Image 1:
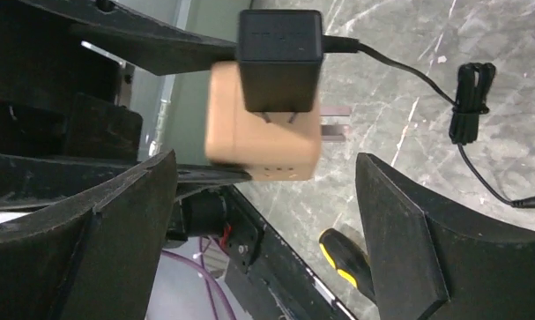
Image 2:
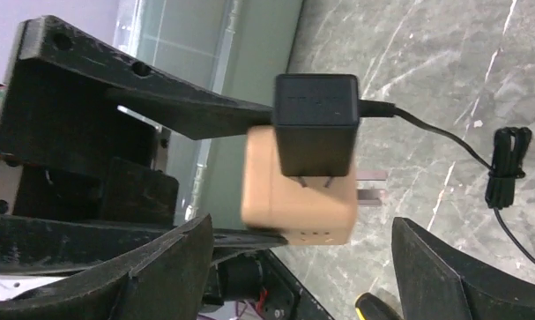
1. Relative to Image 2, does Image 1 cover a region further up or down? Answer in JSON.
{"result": "down"}
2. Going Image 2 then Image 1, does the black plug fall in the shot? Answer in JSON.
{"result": "no"}
